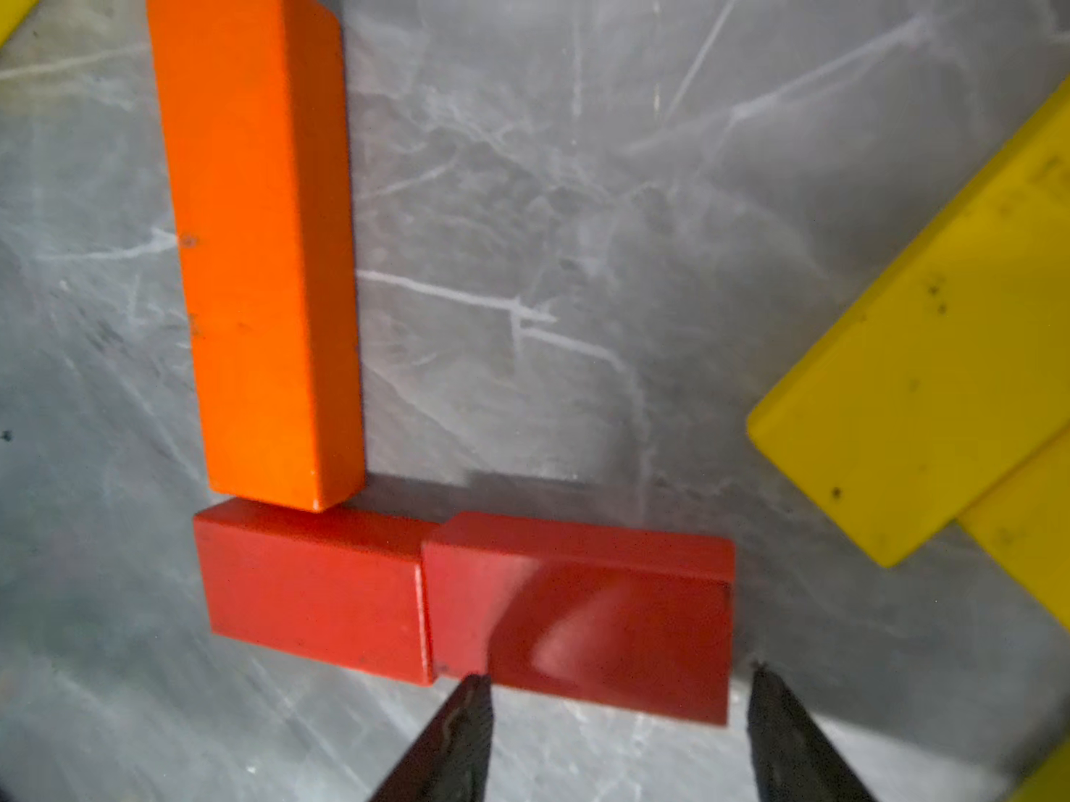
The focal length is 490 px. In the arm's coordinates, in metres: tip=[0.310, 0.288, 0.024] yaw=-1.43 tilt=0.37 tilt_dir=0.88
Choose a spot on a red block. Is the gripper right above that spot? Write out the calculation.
Red block: at (577, 611)
Going straight down, the gripper lands at: (604, 703)
Offset right in the picture ≈ -0.005 m
Offset up in the picture ≈ 0.019 m
Picture right, in the arm's axes = (cos(yaw), sin(yaw)) = (cos(-1.43), sin(-1.43)) = (0.140, -0.990)
Picture up, in the arm's axes = (-sin(yaw), cos(yaw)) = (0.990, 0.140)
Move = offset right · picture right + offset up · picture up = -0.005 · (0.140, -0.990) + 0.019 · (0.990, 0.140) = (0.018, 0.008) m
New position = tip + move = (0.310, 0.288) + (0.018, 0.008) = (0.328, 0.296) m
Length of the move = √(0.018² + 0.008²) = 0.01970 m
Lined up (within 0.02 m)? 0.01970 < 0.02, so yes
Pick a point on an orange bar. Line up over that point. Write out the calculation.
Orange bar: at (248, 61)
Going straight down, the gripper lands at: (604, 703)
Offset right in the picture ≈ -0.063 m
Offset up in the picture ≈ 0.109 m
Picture right, in the arm's axes = (cos(yaw), sin(yaw)) = (cos(-1.43), sin(-1.43)) = (0.140, -0.990)
Picture up, in the arm's axes = (-sin(yaw), cos(yaw)) = (0.990, 0.140)
Move = offset right · picture right + offset up · picture up = -0.063 · (0.140, -0.990) + 0.109 · (0.990, 0.140) = (0.099, 0.078) m
New position = tip + move = (0.310, 0.288) + (0.099, 0.078) = (0.409, 0.366) m
Length of the move = √(0.099² + 0.078²) = 0.126 m
Already lined up (within 0.02 m)? 0.126 ≥ 0.02, so no
